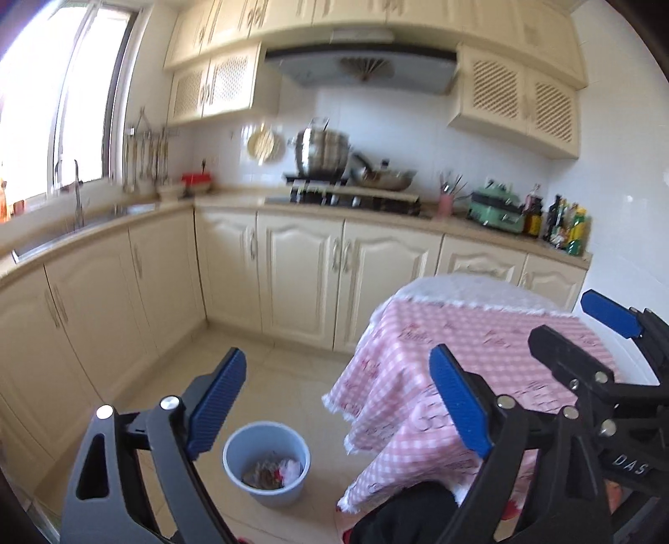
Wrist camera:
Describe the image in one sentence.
A wide-angle view of a kitchen with cream cabinets, pots on a stove, a table covered with a pink checked cloth, a light blue bin on the tiled floor, and black grippers with blue pads in the foreground.
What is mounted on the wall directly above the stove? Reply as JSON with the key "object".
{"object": "range hood"}
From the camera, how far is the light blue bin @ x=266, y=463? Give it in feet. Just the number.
2.2
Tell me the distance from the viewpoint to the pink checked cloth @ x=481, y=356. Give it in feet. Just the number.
1.2
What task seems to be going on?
Unclear; no object is being gripped yet.
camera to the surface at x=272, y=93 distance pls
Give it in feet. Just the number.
4.2
